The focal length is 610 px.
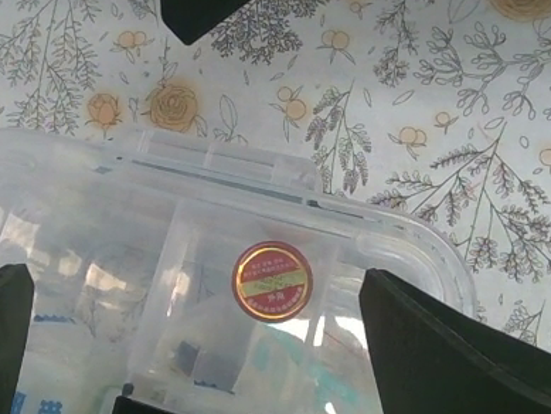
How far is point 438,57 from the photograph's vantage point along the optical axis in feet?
1.113

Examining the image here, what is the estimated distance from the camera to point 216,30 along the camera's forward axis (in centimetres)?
34.5

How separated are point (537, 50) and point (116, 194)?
256 millimetres

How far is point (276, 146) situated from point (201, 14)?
0.155 metres

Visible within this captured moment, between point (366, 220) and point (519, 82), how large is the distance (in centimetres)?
20.0

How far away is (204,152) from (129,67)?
172 millimetres

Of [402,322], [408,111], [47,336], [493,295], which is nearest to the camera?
[402,322]

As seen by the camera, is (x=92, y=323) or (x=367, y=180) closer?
(x=92, y=323)

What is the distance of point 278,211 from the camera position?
0.599ft

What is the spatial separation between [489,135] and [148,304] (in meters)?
0.223

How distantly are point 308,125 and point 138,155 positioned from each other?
15.4cm

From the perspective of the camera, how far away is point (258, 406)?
0.165 metres

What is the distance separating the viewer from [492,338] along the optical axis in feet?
0.338

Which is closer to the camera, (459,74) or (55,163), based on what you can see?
(55,163)

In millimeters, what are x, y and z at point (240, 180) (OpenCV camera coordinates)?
(-11, -8, 186)

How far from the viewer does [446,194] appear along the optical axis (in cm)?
31.9

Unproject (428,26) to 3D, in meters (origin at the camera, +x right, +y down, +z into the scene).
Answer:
(0.083, -0.099, 0.344)

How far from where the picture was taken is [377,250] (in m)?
0.177

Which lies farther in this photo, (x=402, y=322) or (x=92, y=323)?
(x=92, y=323)

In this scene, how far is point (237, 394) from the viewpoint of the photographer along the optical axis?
166 millimetres

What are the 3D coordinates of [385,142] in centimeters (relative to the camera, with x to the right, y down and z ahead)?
(5.7, -3.4, 32.7)

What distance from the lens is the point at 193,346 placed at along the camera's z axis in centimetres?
17.0

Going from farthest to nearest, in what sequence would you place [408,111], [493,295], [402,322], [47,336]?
[408,111], [493,295], [47,336], [402,322]
